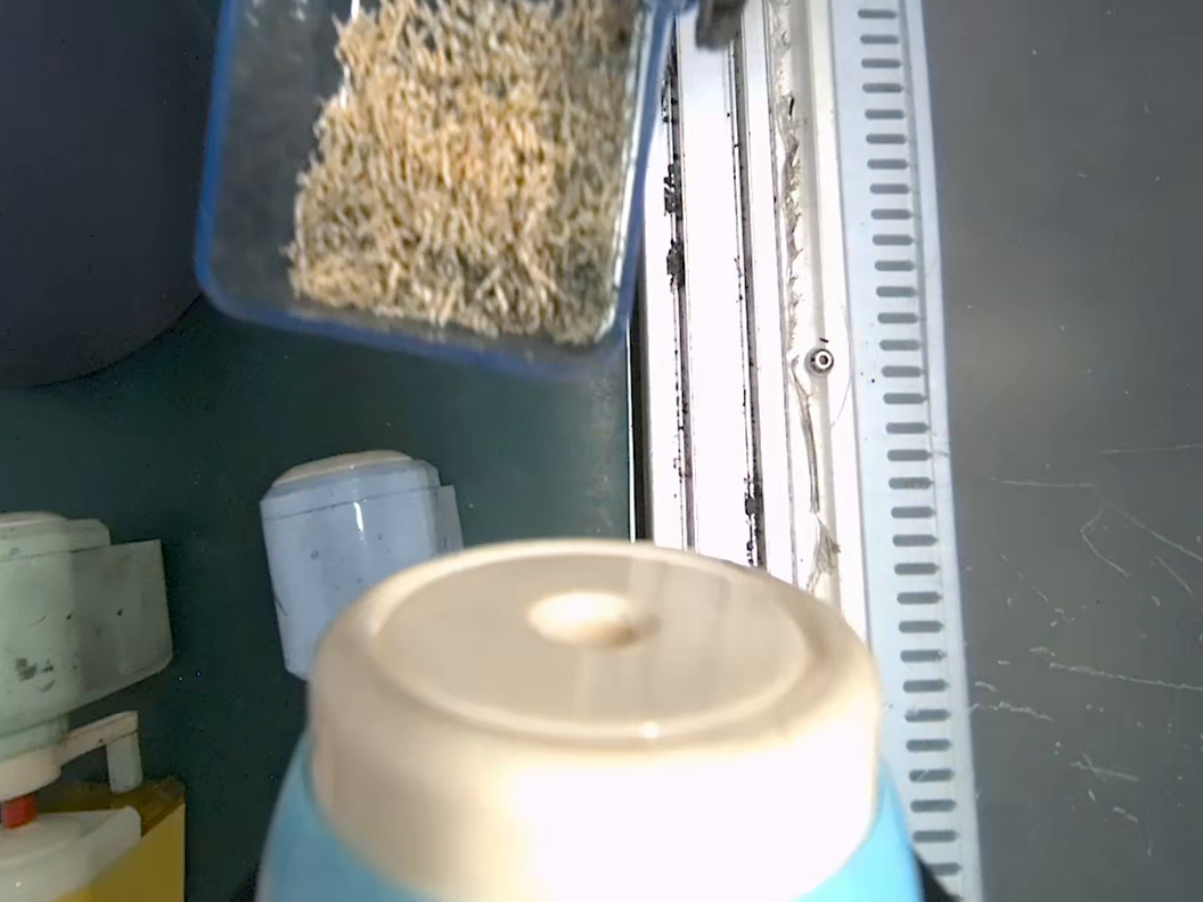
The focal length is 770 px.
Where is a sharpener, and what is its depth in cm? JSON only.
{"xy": [584, 811], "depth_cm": 5.1}
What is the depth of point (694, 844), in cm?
5.2
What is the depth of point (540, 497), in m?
0.33
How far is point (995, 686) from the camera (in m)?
0.31
